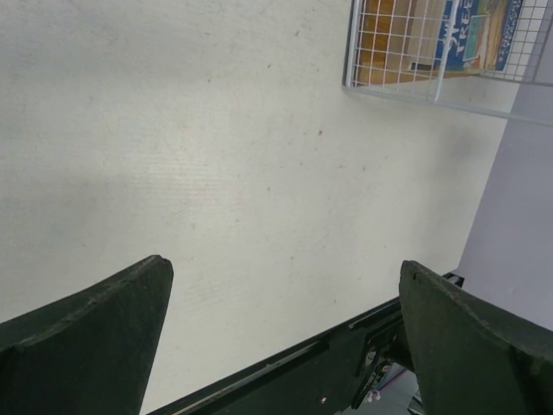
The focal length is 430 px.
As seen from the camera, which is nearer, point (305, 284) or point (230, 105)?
point (230, 105)

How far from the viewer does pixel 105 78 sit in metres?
0.22

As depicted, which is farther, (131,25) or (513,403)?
(131,25)

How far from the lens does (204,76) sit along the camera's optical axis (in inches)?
10.28

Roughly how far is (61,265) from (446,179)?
21.35 inches

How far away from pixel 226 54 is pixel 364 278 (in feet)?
1.14

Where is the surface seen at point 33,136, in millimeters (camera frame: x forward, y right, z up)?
(204, -112, 32)

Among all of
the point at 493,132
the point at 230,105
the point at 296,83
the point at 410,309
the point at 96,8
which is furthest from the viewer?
the point at 493,132

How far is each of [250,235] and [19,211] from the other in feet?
0.55

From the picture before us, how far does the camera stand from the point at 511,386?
0.220ft

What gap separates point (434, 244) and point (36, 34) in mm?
624

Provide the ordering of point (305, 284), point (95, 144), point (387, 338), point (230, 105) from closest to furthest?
point (95, 144) → point (230, 105) → point (305, 284) → point (387, 338)

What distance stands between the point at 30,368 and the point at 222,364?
313 mm

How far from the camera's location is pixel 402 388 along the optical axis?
2.728 feet

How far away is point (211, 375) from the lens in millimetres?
362

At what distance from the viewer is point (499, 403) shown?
7.1 cm

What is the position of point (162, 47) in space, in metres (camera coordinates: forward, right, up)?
(0.236, -0.061, 0.086)

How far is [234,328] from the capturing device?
365 millimetres

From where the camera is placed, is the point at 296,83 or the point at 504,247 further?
the point at 504,247

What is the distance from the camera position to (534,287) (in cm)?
79.3

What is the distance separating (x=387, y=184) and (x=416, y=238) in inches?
6.48

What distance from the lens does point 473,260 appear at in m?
0.86

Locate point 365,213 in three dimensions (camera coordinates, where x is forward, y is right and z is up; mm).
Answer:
(471, 99, -7)
